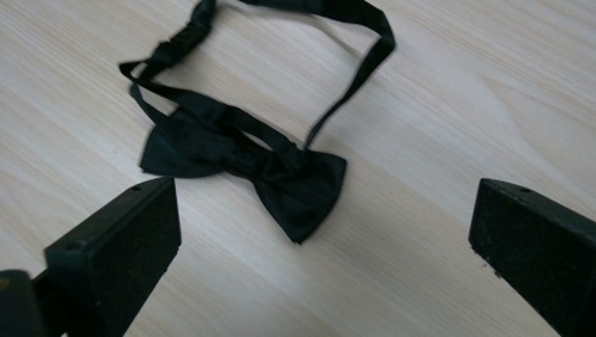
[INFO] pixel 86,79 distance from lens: 7in
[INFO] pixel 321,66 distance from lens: 7in
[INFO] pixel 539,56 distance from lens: 6in
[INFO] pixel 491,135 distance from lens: 6in
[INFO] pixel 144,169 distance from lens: 6in
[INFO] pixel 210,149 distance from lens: 6in
